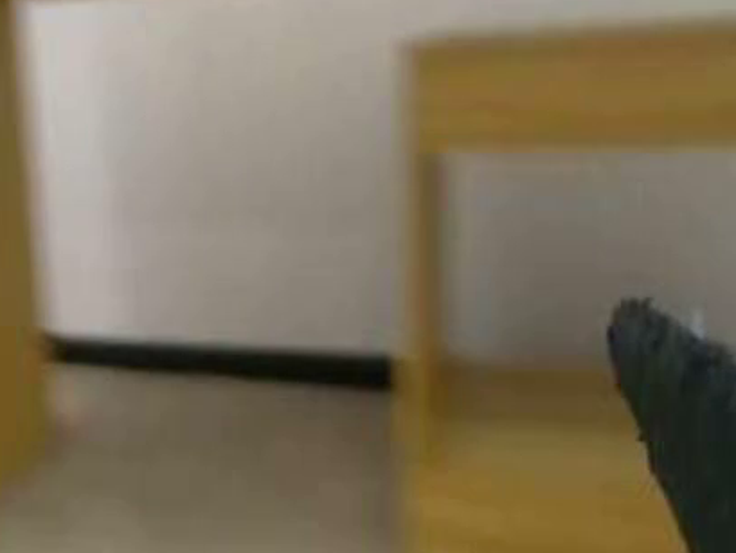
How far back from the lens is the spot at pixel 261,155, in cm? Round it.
Approximately 158 cm.
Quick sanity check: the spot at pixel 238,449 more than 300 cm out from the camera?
No
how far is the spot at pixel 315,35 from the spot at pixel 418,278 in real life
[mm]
Roughly 578 mm in a straight line.
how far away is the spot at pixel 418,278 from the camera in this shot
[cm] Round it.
The spot at pixel 418,278 sits about 109 cm away.
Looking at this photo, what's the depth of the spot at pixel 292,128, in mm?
1566 mm, roughly.
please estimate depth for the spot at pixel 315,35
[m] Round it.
1.54 m from the camera.
